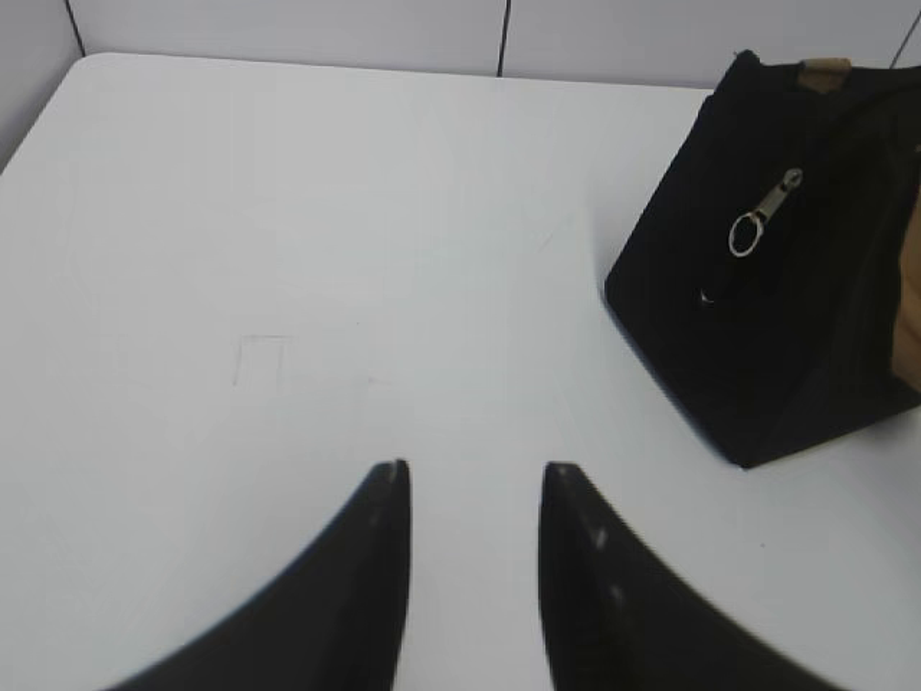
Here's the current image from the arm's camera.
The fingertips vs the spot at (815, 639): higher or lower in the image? Higher
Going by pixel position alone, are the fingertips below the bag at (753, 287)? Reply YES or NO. YES
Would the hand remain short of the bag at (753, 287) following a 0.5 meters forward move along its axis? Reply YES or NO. NO
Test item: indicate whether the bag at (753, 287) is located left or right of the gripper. Right
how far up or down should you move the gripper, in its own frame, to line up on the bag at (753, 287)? Down: 0.030 meters
